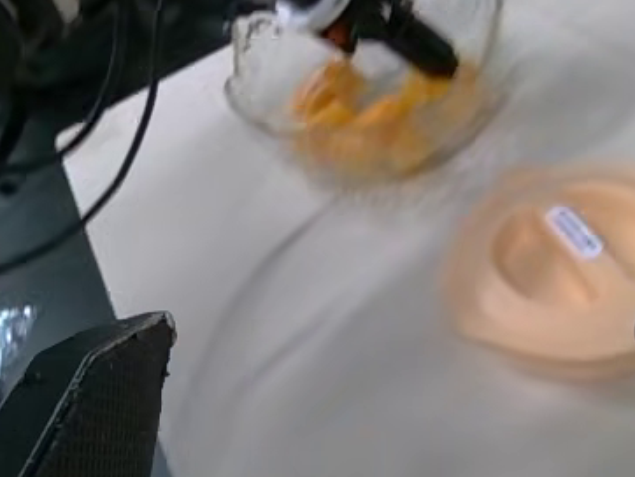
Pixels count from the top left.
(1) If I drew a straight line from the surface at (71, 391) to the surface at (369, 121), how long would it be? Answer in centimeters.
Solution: 37.3 cm.
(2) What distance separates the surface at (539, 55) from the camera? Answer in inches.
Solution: 18.7 in.
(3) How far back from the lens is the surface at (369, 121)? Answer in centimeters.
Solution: 42.8 cm.
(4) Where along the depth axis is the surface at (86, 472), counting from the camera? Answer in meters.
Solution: 0.068 m.
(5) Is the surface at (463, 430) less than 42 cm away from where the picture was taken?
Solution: Yep.
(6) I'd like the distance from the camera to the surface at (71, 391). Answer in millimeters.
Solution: 69 mm.
